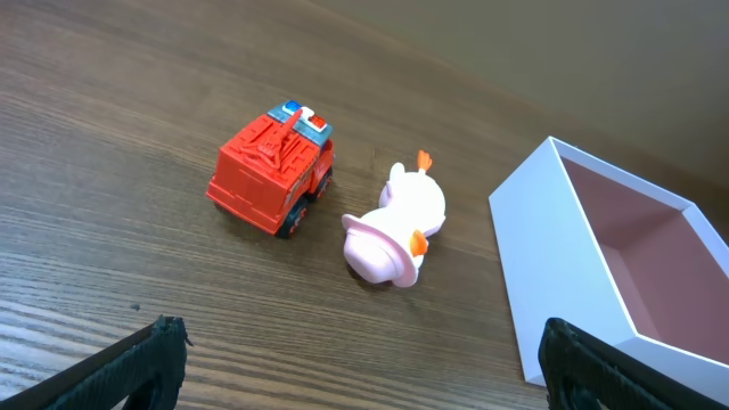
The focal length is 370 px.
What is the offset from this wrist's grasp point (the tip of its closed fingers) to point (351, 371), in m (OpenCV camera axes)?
(-0.008, 0.067, 0.128)

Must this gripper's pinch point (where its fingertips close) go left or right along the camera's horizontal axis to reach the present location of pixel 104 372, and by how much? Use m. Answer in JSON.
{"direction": "left", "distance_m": 0.047}

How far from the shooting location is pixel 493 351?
27.4 centimetres

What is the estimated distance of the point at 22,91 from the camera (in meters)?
0.253

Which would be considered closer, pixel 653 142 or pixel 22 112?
pixel 22 112

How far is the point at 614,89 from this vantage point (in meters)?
0.633

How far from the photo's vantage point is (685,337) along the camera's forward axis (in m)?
0.340

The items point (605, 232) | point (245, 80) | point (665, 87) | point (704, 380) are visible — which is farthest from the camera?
point (665, 87)

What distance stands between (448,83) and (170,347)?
1.744 ft

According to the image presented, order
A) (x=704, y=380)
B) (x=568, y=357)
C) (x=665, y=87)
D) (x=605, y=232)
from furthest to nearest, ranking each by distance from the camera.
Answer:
1. (x=665, y=87)
2. (x=605, y=232)
3. (x=704, y=380)
4. (x=568, y=357)

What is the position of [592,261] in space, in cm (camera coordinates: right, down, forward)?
(15.3, 3.7, 24.7)

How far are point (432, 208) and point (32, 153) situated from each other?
26.6 cm

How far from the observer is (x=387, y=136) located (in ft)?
1.300

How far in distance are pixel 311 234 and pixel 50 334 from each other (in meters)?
0.155

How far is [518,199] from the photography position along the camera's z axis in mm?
346

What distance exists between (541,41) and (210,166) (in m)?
0.547

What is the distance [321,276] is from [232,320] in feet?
0.215

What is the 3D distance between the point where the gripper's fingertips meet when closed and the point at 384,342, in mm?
160

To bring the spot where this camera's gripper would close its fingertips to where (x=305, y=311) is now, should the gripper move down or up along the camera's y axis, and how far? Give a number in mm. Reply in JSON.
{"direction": "down", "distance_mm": 33}

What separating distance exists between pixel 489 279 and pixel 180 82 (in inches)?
12.57

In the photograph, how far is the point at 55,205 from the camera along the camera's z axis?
0.215m

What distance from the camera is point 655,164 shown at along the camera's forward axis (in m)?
0.695

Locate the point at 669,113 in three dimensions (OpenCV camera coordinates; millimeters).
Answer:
(551, -168, 663)

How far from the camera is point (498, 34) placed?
22.55 inches

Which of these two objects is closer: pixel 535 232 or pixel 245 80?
pixel 535 232

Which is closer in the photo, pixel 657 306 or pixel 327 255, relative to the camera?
pixel 327 255

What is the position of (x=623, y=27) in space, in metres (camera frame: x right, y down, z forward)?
(0.395, -0.273, 0.560)
